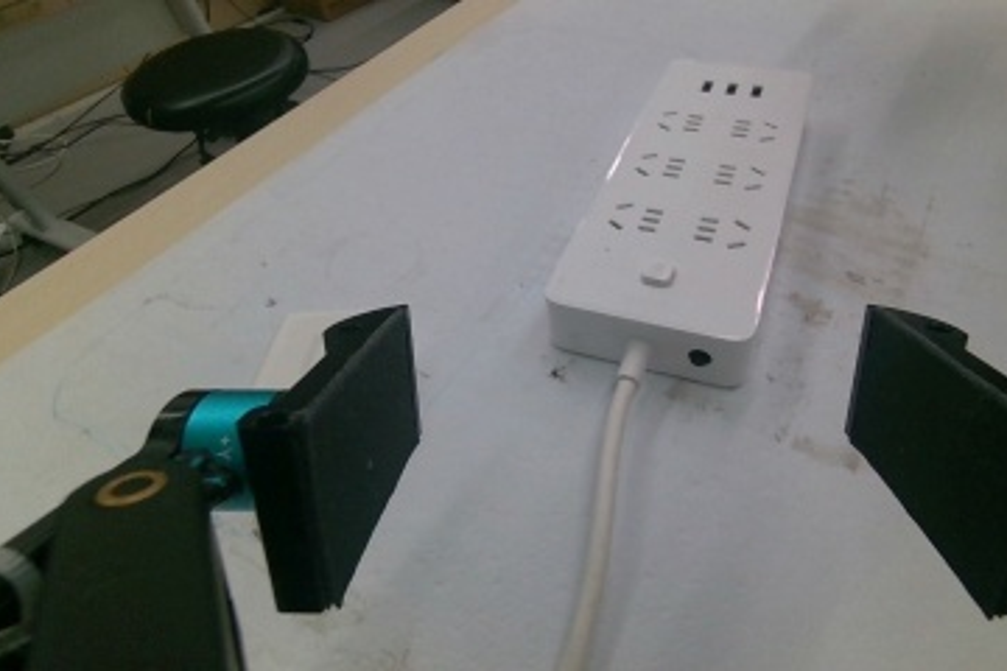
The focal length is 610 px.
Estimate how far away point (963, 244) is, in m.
0.29
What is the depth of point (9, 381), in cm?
28.3
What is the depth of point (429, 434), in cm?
24.3
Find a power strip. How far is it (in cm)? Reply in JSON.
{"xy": [664, 269], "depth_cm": 24.9}
